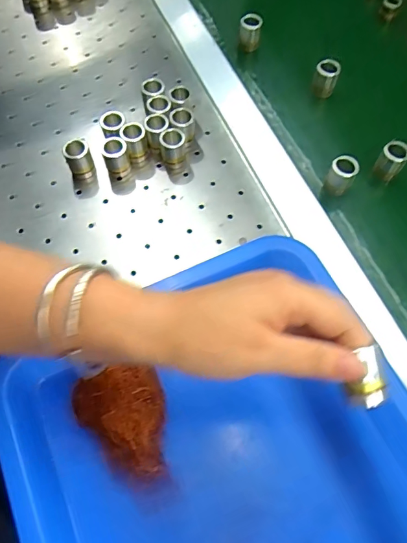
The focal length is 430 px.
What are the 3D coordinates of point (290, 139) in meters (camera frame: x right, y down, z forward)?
(0.088, -0.133, 0.433)

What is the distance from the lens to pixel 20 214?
382mm

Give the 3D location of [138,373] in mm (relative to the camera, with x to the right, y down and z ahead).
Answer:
(-46, 72, 304)

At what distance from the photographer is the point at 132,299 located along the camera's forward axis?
22.8 centimetres

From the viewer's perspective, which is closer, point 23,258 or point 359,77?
point 23,258

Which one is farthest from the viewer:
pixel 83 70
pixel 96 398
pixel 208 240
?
pixel 83 70

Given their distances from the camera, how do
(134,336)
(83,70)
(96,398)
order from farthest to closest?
(83,70) → (96,398) → (134,336)

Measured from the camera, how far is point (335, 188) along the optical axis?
39.5 centimetres

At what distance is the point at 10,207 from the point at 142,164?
0.126m

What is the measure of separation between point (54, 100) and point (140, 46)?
110 millimetres

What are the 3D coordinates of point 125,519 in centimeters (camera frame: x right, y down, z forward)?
(-5.7, 18.0, 31.1)

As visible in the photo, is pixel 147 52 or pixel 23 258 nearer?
pixel 23 258

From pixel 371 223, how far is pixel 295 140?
11.6cm

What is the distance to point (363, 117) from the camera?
483 mm

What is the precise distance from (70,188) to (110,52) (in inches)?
6.79

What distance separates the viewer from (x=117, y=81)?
448 millimetres

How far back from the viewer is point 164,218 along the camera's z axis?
0.385 metres

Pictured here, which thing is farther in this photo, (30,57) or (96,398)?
(30,57)

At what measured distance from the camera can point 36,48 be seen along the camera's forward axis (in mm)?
461

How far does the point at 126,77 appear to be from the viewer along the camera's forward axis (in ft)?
1.470

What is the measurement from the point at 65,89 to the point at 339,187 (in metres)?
0.293

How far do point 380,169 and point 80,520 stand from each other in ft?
1.264

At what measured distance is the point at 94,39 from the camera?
47.0 centimetres
